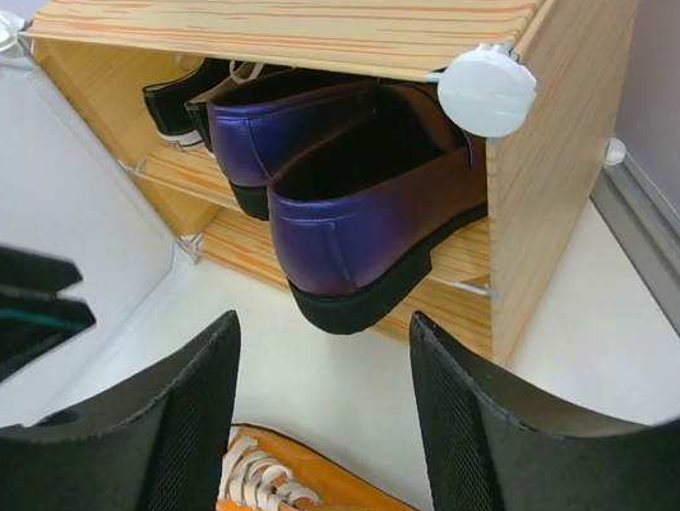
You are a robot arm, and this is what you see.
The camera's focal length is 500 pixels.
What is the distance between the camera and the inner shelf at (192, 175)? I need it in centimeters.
Around 49.7 cm.
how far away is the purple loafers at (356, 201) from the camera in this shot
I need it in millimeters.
That's 275 mm.
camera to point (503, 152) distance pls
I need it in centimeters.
That's 23.4 cm.
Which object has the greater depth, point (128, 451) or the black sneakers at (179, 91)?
It's the black sneakers at (179, 91).
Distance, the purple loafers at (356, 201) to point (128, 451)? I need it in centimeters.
The distance is about 22.0 cm.
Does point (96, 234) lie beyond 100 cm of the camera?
No
